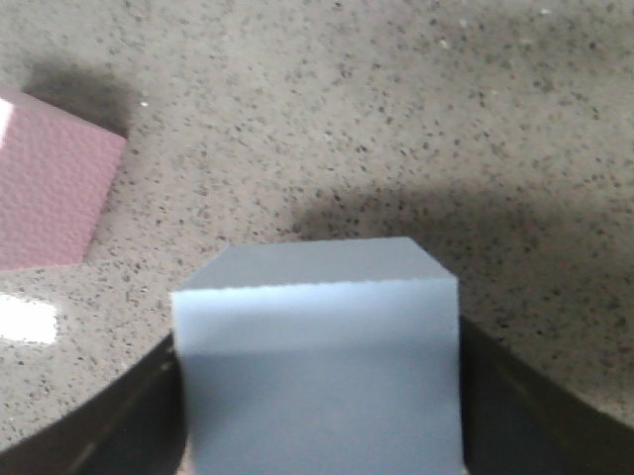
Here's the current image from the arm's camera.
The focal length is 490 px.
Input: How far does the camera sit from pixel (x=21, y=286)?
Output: I'd estimate 225 millimetres.
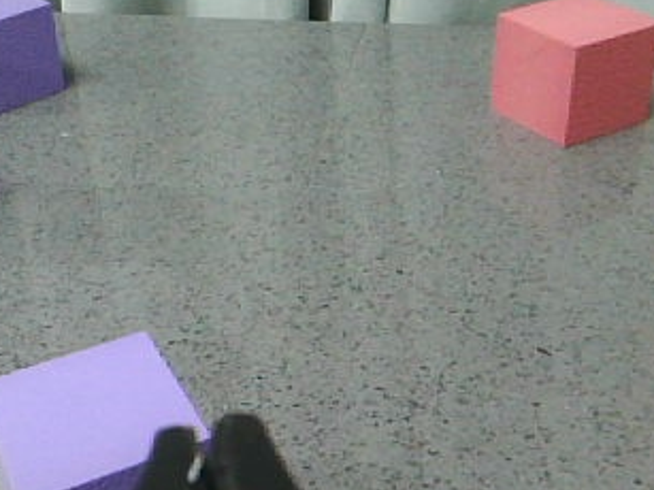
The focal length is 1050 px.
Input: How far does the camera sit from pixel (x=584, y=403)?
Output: I'd estimate 425 millimetres.
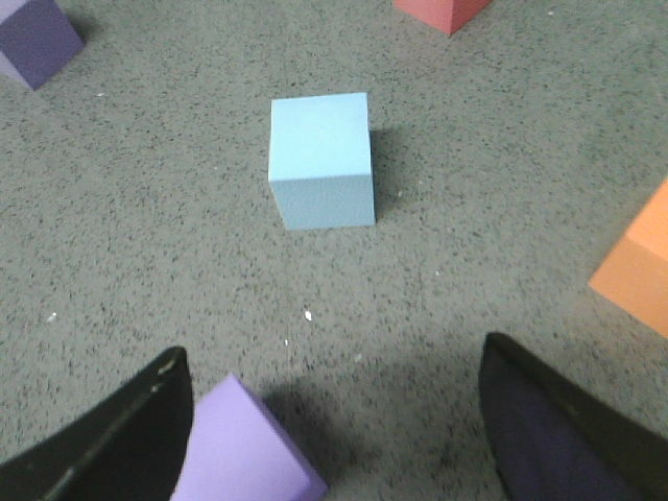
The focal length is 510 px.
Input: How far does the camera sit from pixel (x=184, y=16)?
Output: I'd estimate 462 millimetres.
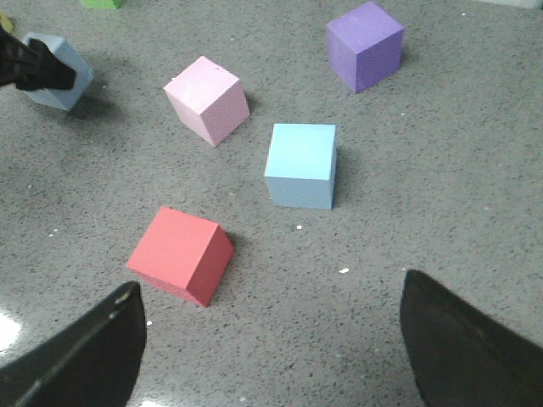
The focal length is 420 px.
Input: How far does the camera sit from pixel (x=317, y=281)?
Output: I'd estimate 385 millimetres.
